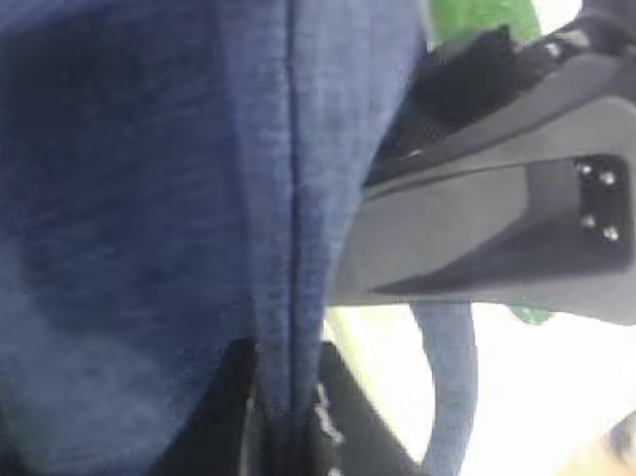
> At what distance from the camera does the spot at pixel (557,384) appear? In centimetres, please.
42.5 centimetres
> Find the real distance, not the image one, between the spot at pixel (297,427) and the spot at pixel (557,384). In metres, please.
0.355 metres
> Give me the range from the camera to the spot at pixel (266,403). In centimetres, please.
9.9 centimetres
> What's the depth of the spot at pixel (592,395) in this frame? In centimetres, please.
43.5 centimetres
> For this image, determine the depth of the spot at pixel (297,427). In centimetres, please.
9.8 centimetres
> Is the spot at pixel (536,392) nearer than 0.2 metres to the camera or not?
no
